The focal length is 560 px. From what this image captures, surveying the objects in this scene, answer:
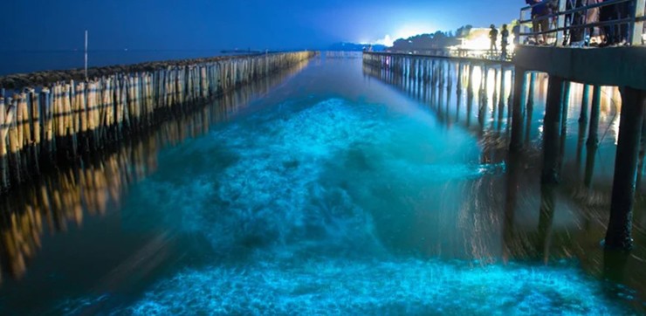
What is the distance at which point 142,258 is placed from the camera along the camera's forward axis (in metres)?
7.17

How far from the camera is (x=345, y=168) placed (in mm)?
12492

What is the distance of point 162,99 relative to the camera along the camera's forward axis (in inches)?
771

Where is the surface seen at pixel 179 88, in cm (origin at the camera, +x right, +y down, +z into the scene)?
(-563, -272, 2177)

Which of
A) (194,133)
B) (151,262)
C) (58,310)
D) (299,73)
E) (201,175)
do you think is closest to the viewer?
(58,310)

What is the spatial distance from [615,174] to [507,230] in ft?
5.57

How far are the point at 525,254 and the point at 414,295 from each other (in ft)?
6.29

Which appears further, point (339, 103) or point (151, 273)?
point (339, 103)

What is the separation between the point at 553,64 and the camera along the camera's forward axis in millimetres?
9219

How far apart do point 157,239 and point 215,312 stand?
2.63 m

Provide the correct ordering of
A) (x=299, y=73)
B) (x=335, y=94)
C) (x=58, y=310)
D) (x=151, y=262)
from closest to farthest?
(x=58, y=310) < (x=151, y=262) < (x=335, y=94) < (x=299, y=73)

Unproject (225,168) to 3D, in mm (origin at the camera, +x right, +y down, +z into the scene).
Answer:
(-2211, 248, 12617)

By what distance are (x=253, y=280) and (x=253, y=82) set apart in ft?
114

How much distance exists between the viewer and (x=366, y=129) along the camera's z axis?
60.7 ft

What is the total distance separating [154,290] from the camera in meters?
6.17

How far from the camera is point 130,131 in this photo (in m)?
16.0

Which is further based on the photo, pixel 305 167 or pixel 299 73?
pixel 299 73

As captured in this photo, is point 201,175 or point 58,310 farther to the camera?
point 201,175

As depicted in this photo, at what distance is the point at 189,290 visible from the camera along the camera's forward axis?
6188mm

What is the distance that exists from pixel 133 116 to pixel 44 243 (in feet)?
29.5

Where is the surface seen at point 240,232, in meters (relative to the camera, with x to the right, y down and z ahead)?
(-1.22, 1.11, 8.23)

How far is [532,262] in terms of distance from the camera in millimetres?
6781

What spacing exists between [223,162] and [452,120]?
31.0 ft
